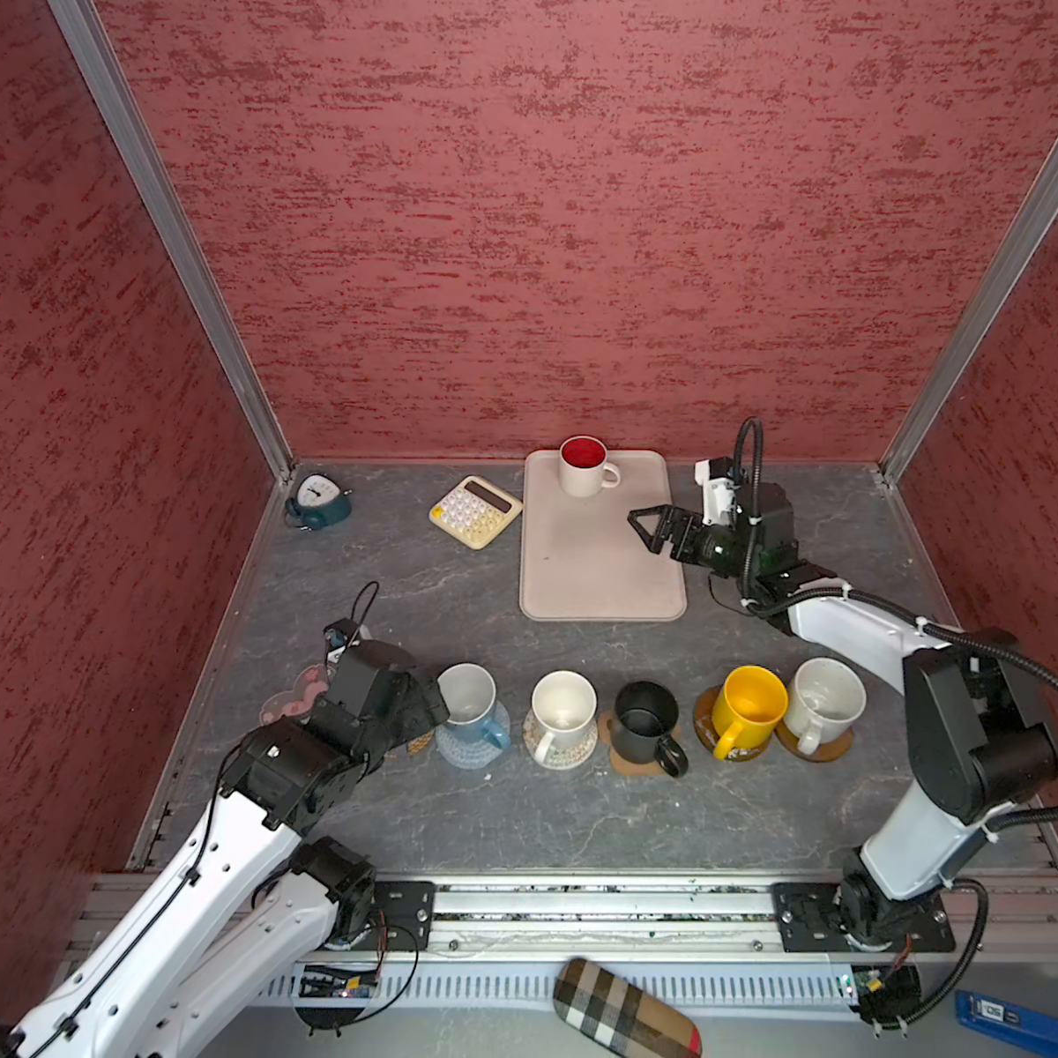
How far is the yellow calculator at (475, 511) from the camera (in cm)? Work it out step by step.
True size ≈ 12.7 cm
Edge pixels: (451, 535), (499, 487)
Size in pixels = √((499 − 451)² + (535 − 487)²) = 68 px
Focal length ≈ 640 px
Depth = focal length × true size / size in pixels = 640 × 12.7 / 68 = 119.5 cm
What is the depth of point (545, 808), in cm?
84.4
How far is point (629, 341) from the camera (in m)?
1.051
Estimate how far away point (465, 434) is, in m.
1.223
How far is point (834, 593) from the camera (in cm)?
64.3
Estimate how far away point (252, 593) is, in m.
1.096
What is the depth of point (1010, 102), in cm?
78.9
